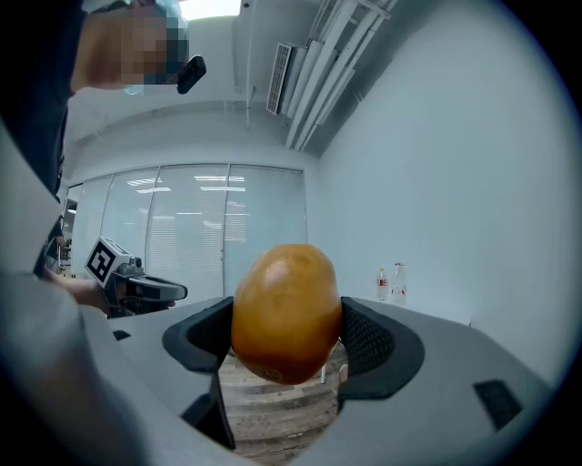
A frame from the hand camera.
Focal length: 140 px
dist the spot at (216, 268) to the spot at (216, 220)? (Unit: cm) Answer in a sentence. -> The segment joining the spot at (216, 268) and the spot at (216, 220) has a length of 61.8 cm.
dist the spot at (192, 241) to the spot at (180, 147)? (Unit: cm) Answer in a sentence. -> The segment joining the spot at (192, 241) and the spot at (180, 147) has a length of 154.8 cm.
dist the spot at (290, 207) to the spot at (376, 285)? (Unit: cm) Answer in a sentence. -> The segment joining the spot at (290, 207) and the spot at (376, 285) has a length of 142.9 cm.
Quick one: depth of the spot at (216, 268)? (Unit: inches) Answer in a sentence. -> Seen from the camera, the spot at (216, 268) lies at a depth of 62.0 in.
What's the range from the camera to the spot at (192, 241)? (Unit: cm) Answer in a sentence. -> The camera is separated from the spot at (192, 241) by 155.0 cm.
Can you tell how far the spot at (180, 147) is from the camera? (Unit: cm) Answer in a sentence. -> In camera coordinates, the spot at (180, 147) has a depth of 165.1 cm.
